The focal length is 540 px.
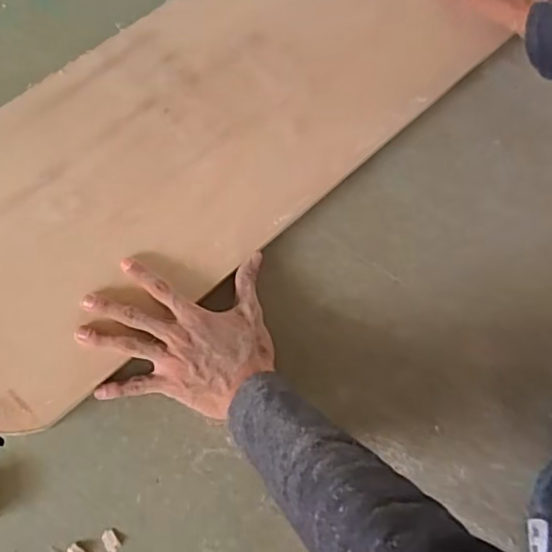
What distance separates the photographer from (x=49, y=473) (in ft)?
1.64

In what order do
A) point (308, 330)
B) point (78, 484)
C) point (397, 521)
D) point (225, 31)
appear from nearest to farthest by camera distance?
point (397, 521)
point (78, 484)
point (308, 330)
point (225, 31)

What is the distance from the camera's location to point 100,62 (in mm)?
602

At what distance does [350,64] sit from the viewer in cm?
66.1

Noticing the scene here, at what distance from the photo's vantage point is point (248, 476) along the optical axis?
20.87 inches

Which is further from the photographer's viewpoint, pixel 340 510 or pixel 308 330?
pixel 308 330

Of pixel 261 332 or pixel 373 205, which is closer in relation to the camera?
pixel 261 332

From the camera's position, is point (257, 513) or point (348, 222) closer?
point (257, 513)

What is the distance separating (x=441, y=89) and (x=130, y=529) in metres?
0.56

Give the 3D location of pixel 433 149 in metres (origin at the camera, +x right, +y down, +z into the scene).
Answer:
(0.176, -0.152, 0.645)

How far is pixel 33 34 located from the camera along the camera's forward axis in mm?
629

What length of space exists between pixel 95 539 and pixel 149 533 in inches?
1.85

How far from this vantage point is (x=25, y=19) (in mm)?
635

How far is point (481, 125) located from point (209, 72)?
326 mm

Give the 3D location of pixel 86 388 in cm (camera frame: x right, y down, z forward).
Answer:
(-18.2, 10.3, 51.5)

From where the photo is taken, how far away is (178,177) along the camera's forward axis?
585 millimetres

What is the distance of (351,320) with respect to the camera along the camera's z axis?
58.6cm

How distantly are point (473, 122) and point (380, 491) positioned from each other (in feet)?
1.47

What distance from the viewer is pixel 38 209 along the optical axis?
54.3 cm

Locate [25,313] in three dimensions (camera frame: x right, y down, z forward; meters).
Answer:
(-0.249, 0.036, 0.513)

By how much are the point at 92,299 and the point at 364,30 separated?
472 millimetres

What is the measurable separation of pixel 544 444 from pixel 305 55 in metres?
0.47

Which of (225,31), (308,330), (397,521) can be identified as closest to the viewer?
(397,521)
